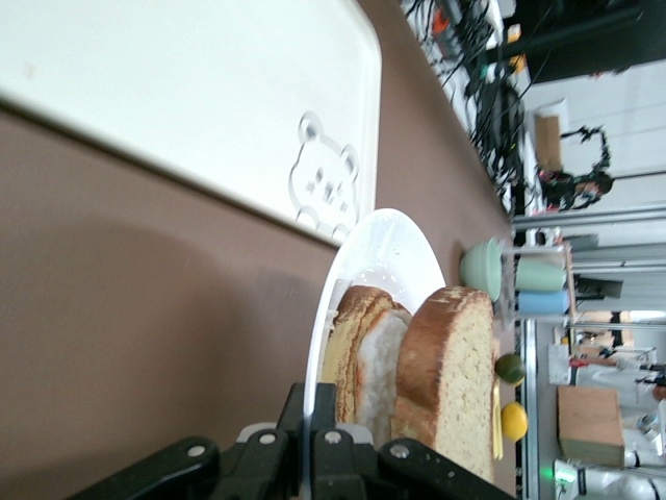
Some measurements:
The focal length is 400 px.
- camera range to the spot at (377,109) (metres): 0.47
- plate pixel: (380,250)
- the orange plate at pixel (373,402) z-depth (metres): orange plate not visible
